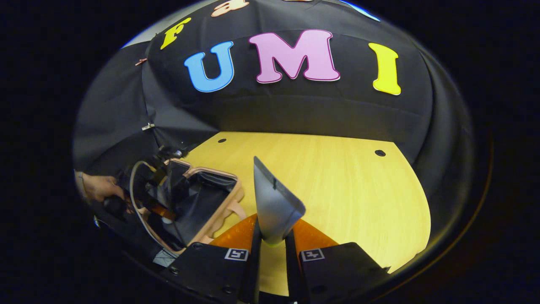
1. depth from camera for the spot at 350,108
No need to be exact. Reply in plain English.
The camera is 49 cm from the spot at 350,108.
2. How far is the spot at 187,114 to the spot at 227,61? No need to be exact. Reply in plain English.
Straight line: 52 cm.
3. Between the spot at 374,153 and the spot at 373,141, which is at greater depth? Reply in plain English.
Probably the spot at 373,141.
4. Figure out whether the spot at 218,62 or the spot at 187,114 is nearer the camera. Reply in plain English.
Looks like the spot at 218,62.
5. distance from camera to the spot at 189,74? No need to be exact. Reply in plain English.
The camera is 52 cm from the spot at 189,74.
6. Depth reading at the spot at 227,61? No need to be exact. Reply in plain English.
Roughly 46 cm from the viewpoint.
